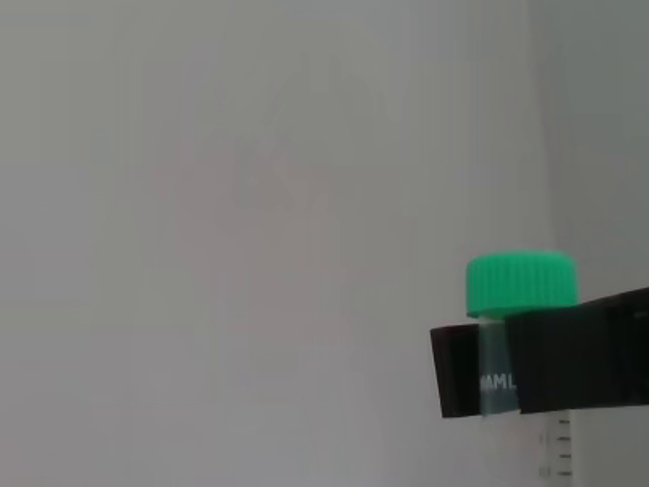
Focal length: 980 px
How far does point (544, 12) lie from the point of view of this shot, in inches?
Roughly 42.7 in

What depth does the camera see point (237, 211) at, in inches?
Roughly 25.3 in

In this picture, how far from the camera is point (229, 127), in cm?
Roughly 64.2 cm

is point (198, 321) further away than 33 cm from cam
Yep

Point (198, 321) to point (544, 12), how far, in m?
Roughly 0.650 m

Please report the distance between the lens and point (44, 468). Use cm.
Roughly 49.5 cm

